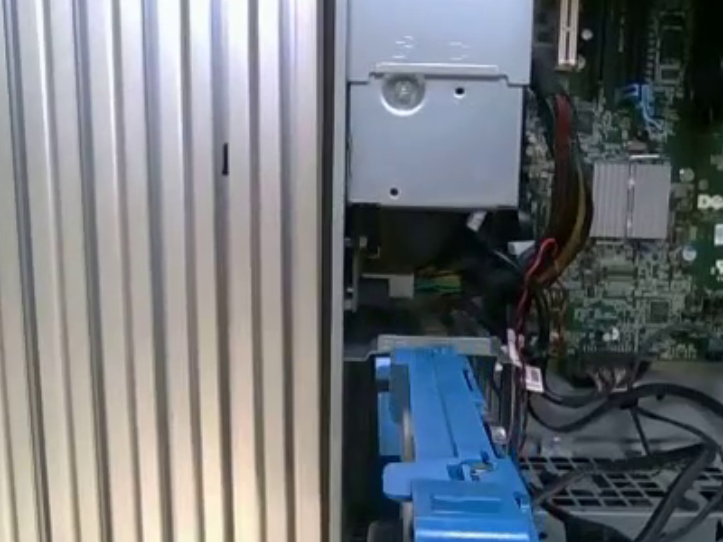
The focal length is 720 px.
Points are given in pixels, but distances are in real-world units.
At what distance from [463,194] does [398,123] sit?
3.6 centimetres

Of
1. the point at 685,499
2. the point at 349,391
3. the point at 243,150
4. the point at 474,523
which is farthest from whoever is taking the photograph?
the point at 243,150

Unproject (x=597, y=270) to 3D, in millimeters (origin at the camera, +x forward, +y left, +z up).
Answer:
(421, -140, 0)

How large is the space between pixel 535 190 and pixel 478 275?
67 millimetres

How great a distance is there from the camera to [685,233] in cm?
41.6

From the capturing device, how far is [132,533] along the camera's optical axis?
47.6 centimetres

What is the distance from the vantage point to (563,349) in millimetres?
426

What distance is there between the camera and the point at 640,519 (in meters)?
0.36

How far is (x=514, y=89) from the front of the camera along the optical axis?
0.27 metres

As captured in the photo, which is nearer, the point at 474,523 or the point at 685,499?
the point at 474,523

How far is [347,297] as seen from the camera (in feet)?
0.98

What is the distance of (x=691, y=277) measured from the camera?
0.42 metres

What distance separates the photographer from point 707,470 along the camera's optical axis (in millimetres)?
412

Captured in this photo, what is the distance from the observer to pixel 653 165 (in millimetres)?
407

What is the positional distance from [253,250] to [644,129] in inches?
9.68

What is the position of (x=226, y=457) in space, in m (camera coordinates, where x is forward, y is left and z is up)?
(0.471, 0.089, -0.125)

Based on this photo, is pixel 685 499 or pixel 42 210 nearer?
pixel 685 499

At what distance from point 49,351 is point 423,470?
39.0 centimetres

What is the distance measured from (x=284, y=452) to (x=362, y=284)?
20.5cm

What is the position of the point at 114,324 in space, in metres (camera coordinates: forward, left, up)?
(0.465, 0.158, -0.035)

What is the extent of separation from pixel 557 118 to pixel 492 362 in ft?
0.42

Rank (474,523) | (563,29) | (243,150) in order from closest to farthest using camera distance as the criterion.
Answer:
(474,523)
(563,29)
(243,150)
